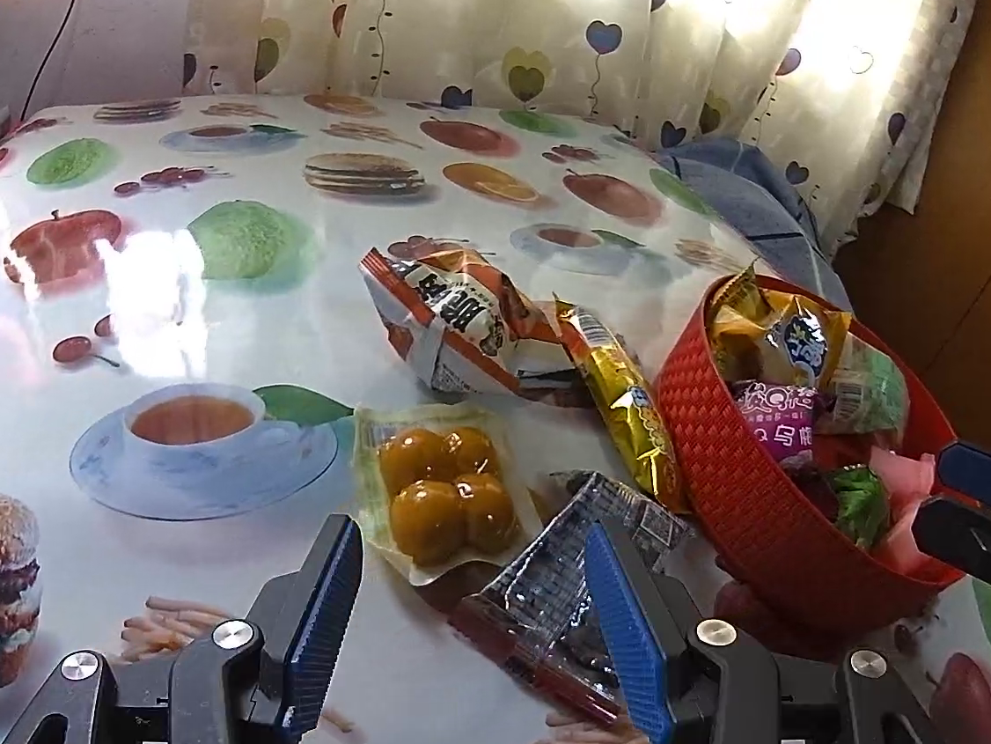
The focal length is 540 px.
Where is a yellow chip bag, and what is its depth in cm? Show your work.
Pixel: (605, 366)
Edges: (602, 416), (649, 391)
Size in the image = sqrt((649 - 602)^2 + (416 - 391)^2) = 53 px
Physical size: about 2.5 cm
Depth = focal length * physical size / size in the image = 540 * 2.5 / 53 = 25.5 cm
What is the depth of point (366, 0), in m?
0.46
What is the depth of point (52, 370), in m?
0.19
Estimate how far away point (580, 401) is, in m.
0.26
